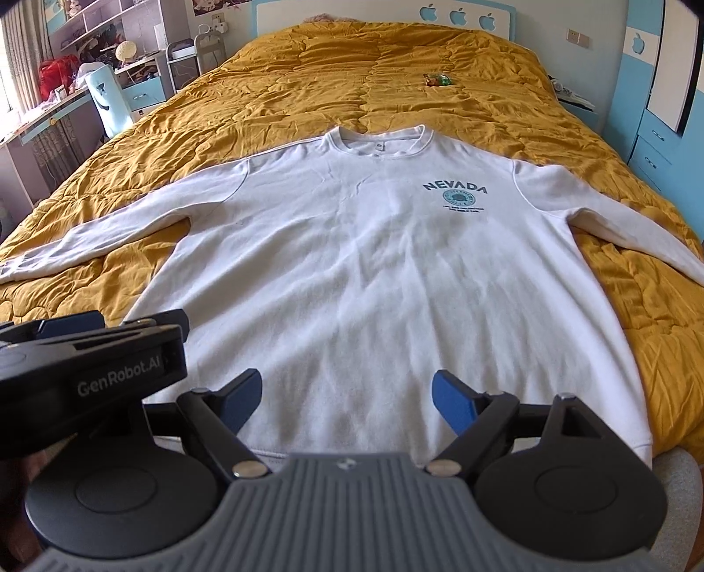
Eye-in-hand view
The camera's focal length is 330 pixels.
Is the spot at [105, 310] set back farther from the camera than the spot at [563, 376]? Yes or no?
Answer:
yes
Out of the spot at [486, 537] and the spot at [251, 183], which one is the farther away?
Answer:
spot at [251, 183]
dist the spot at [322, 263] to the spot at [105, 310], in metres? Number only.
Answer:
0.250
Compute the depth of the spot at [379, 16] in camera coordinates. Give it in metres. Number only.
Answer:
1.357
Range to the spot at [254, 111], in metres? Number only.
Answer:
0.788
